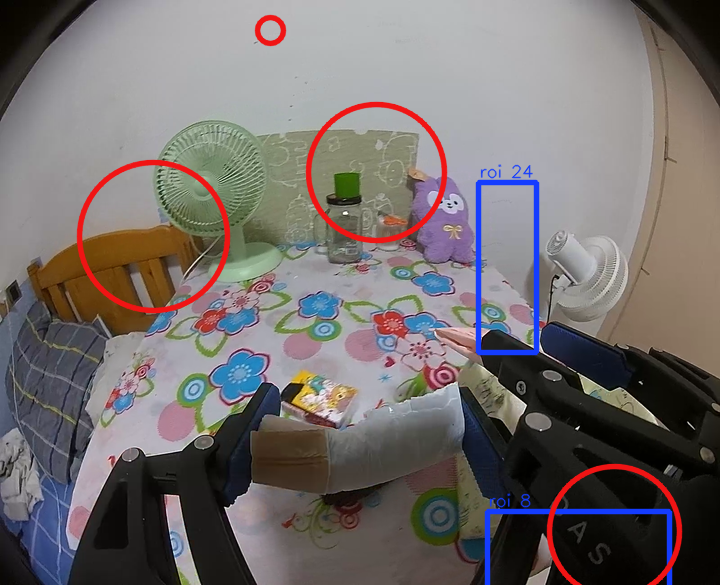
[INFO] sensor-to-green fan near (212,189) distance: 367 mm
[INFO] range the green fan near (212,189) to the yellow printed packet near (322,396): 362 mm
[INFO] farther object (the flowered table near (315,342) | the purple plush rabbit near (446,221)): the purple plush rabbit
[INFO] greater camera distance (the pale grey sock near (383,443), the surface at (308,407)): the surface at (308,407)
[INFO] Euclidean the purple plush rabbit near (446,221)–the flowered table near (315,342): 390 mm
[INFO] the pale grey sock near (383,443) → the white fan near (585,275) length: 828 mm
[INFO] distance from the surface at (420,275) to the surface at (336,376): 296 mm
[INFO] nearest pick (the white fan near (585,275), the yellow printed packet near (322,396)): the yellow printed packet
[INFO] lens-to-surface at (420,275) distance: 537 mm
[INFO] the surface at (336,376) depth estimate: 327 mm
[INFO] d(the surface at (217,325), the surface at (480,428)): 425 mm
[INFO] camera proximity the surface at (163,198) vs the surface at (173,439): the surface at (173,439)
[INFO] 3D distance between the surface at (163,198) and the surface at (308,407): 435 mm
